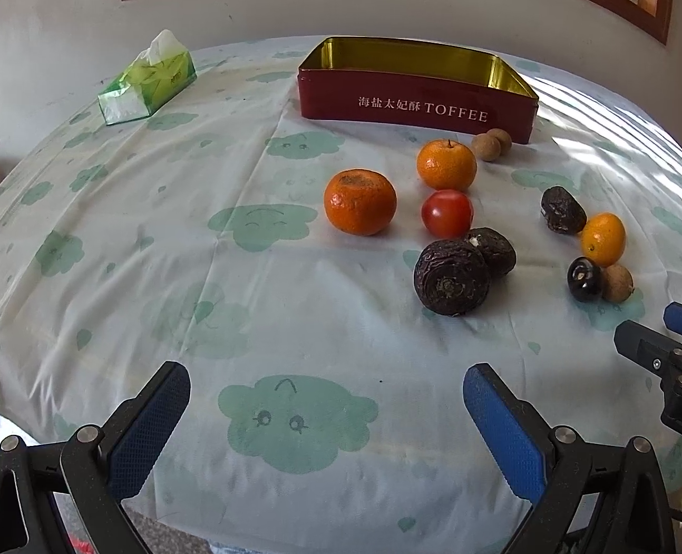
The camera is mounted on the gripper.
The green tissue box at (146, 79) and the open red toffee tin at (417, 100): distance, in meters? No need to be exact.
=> 0.34 m
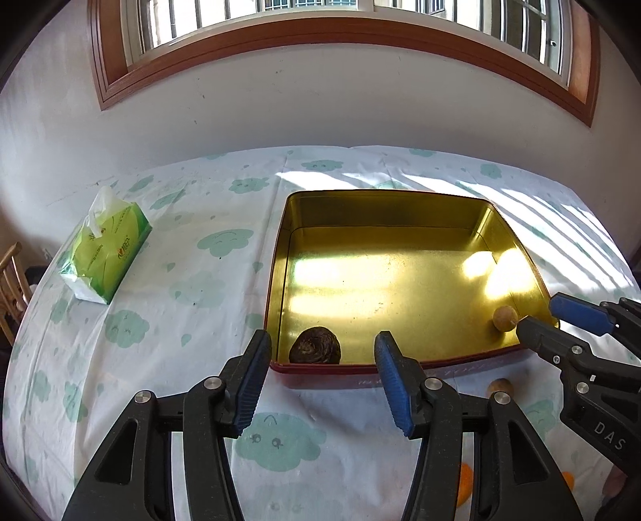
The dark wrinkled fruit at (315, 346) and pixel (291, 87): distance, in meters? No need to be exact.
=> 0.55 m
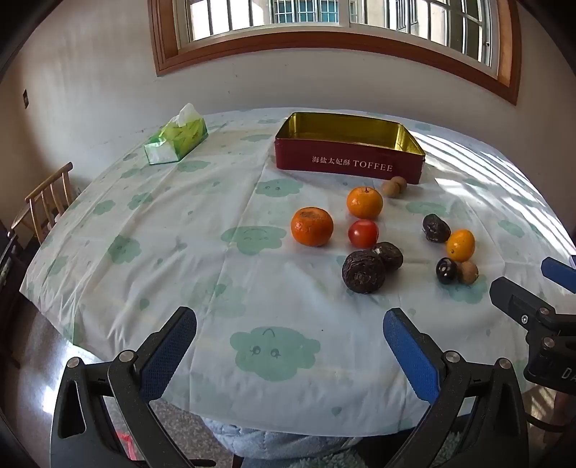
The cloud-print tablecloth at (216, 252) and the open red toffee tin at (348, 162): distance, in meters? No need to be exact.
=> 0.22 m
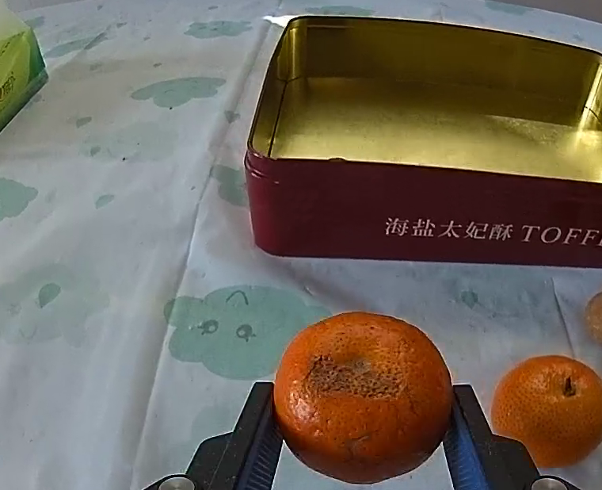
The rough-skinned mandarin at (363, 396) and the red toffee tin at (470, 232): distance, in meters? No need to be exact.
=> 0.13 m
